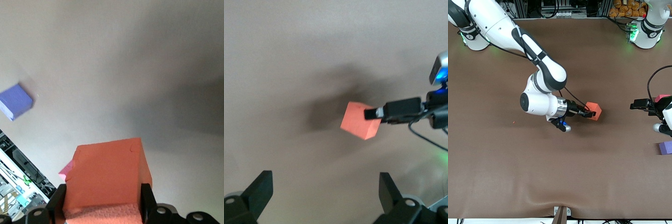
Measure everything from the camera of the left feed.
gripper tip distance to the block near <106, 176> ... 3 cm.
